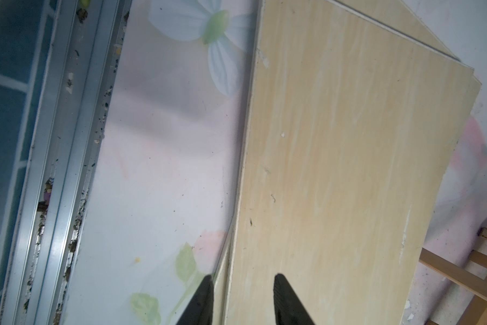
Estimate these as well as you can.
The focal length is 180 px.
What distance separates the board at pixel (362, 102) from the camera (centimeters)?
20.7 cm.
the depth at the wooden strip at pixel (434, 263) (centimeters)?
27.4 cm.
Relative to the gripper, how far over to the left or right is the wooden strip at pixel (434, 263) (centimeters)?
28.9 cm to the right.
What move in the plane perpendicular to the gripper's axis makes the tool tip face the board at pixel (362, 102) head-on (centimeters)?
13.5 cm to the right and 6.3 cm up.
